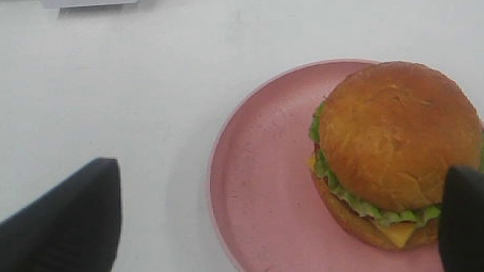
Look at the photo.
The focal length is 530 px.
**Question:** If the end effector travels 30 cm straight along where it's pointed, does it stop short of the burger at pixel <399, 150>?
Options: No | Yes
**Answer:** No

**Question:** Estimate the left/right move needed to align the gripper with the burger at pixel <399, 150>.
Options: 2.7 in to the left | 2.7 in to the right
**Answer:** 2.7 in to the right

